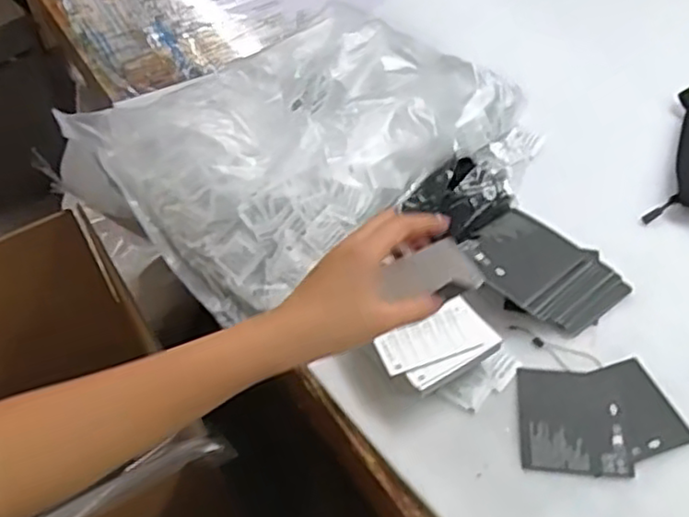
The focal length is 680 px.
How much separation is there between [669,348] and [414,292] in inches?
12.04

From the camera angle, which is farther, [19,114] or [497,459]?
[19,114]

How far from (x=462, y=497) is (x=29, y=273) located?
829 mm

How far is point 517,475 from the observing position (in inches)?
21.91

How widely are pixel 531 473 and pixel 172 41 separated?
82.6 centimetres

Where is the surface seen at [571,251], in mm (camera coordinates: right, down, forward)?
(224, -6, 673)

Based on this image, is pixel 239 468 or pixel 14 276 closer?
pixel 239 468

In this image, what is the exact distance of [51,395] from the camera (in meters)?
0.409

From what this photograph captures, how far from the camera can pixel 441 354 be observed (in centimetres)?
59.4

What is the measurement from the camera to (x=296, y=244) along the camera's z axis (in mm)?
676

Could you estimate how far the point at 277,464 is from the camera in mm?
859

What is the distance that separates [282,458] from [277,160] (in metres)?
0.389

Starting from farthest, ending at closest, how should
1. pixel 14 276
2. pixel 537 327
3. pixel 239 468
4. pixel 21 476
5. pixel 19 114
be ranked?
pixel 19 114 > pixel 14 276 > pixel 239 468 > pixel 537 327 > pixel 21 476

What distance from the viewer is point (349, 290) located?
447 millimetres

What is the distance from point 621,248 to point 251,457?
510mm

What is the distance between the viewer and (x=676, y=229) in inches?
28.86

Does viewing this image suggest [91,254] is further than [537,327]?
Yes

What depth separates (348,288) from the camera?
1.467ft

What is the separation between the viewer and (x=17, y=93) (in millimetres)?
1728

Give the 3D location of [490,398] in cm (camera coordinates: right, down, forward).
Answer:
(12.9, 12.5, 60.2)

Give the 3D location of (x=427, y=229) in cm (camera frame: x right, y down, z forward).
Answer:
(6.0, -2.1, 49.4)

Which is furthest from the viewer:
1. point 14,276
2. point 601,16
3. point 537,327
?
point 601,16

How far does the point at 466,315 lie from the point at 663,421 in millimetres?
187
